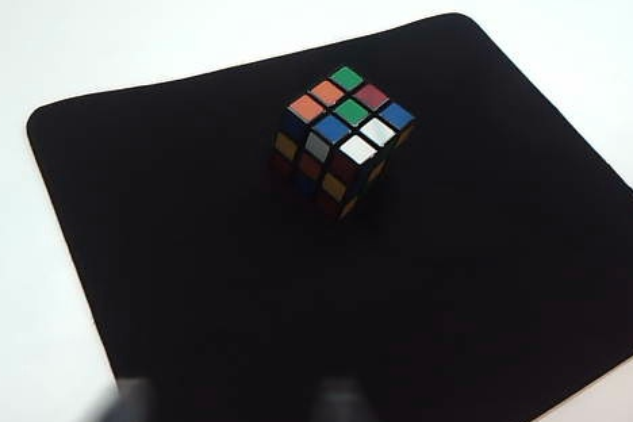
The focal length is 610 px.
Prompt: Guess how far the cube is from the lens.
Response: Around 342 mm.

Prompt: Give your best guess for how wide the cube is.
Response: Around 68 mm, I'd say.

